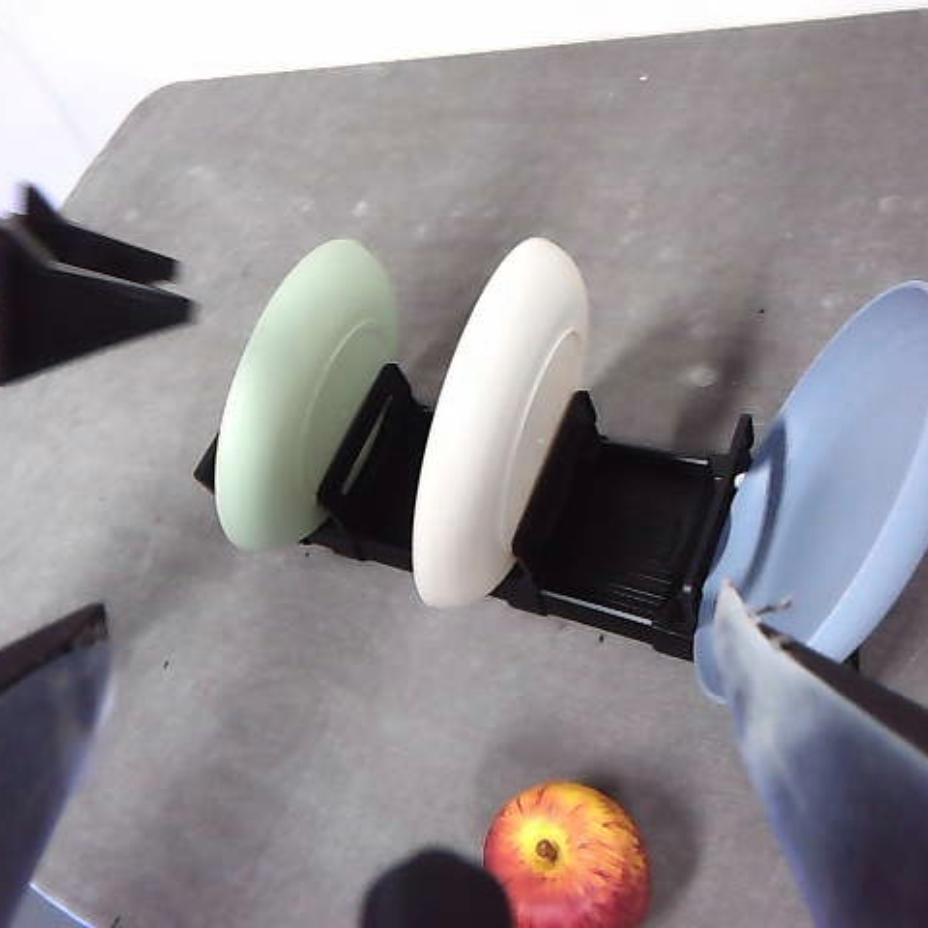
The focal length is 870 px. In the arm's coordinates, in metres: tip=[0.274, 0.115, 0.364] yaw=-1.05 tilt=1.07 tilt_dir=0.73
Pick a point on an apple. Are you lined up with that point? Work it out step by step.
Apple: pixel (565, 849)
Where the gripper would land if lowered vertically: below the image
Error right in the image ≈ -0.037 m
Error up in the image ≈ 0.040 m
Image right, in the arm's axes = (cos(yaw), sin(yaw)) = (cos(-1.05), sin(-1.05)) = (0.498, -0.867)
Image up, in the arm's axes = (-sin(yaw), cos(yaw)) = (0.867, 0.498)
Move = error right * image right + error up * image up = -0.037 * (0.498, -0.867) + 0.040 * (0.867, 0.498) = (0.016, 0.052) m
Goal = tip + move = (0.274, 0.115) + (0.016, 0.052) = (0.290, 0.167) m
Length of the move = sqrt(0.016^2 + 0.052^2) = 0.054 m
Lined up (within 0.02 m)? 0.054 >= 0.02, so no
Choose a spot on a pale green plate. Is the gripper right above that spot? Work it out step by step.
Pale green plate: pixel (323, 337)
Where the gripper would land if lowered vertically: below the image
Error right in the image ≈ -0.124 m
Error up in the image ≈ 0.284 m
Image right, in the arm's axes = (cos(yaw), sin(yaw)) = (cos(-1.05), sin(-1.05)) = (0.498, -0.867)
Image up, in the arm's axes = (-sin(yaw), cos(yaw)) = (0.867, 0.498)
Move = error right * image right + error up * image up = -0.124 * (0.498, -0.867) + 0.284 * (0.867, 0.498) = (0.184, 0.249) m
Goal = tip + move = (0.274, 0.115) + (0.184, 0.249) = (0.458, 0.364) m
Length of the move = sqrt(0.184^2 + 0.249^2) = 0.310 m
Lined up (within 0.02 m)? 0.310 >= 0.02, so no
